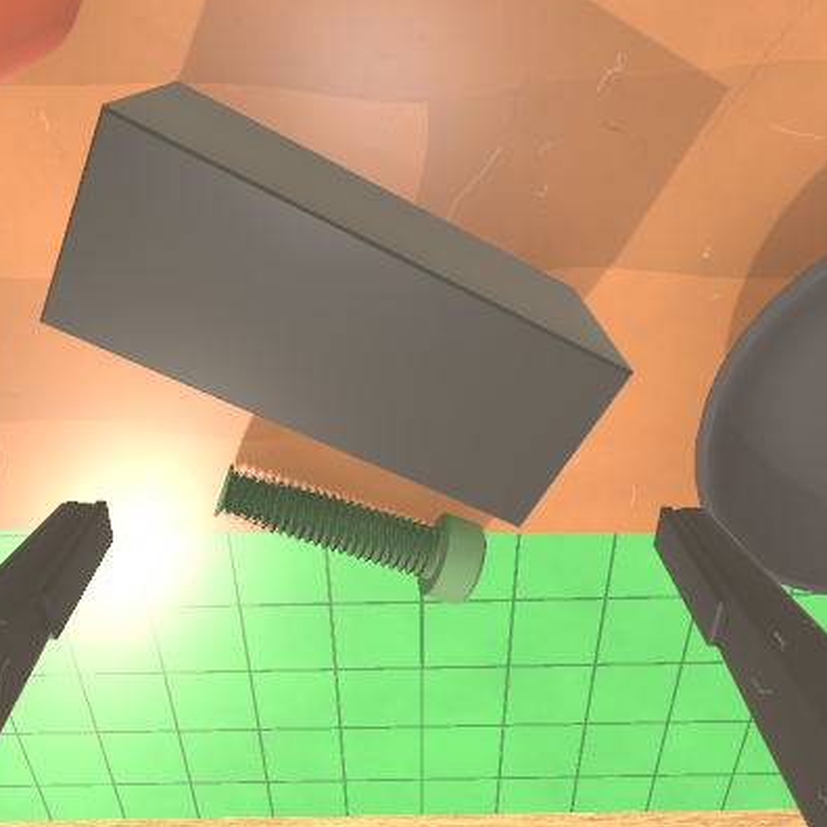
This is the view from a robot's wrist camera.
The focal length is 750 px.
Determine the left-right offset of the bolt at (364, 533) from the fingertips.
Left 0.7 cm.

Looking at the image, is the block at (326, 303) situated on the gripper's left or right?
Left.

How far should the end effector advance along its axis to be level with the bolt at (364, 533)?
11.9 cm.

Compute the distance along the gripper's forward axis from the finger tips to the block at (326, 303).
7.0 cm.

